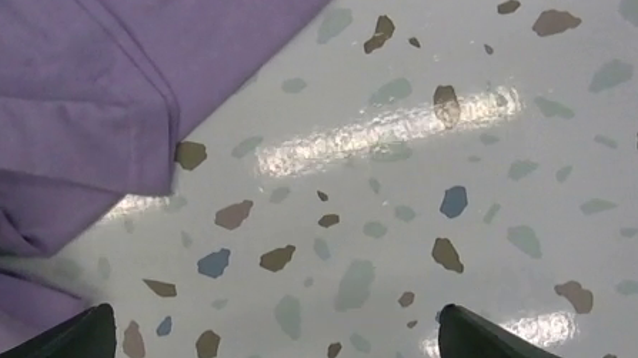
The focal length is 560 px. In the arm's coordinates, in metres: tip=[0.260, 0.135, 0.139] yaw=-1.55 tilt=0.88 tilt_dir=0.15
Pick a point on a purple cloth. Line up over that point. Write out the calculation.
Purple cloth: at (20, 57)
Going straight down, the gripper lands at: (319, 288)
Gap right in the image: about -0.155 m
Gap up in the image: about 0.119 m
Image right, in the arm's axes = (cos(yaw), sin(yaw)) = (cos(-1.55), sin(-1.55)) = (0.021, -1.000)
Image up, in the arm's axes = (-sin(yaw), cos(yaw)) = (1.000, 0.021)
Move = gap right * image right + gap up * image up = -0.155 * (0.021, -1.000) + 0.119 * (1.000, 0.021) = (0.116, 0.157) m
Goal = tip + move = (0.260, 0.135) + (0.116, 0.157) = (0.376, 0.292) m
Distance to move = sqrt(0.116^2 + 0.157^2) = 0.195 m
Already lined up (within 0.02 m)? 0.195 >= 0.02, so no
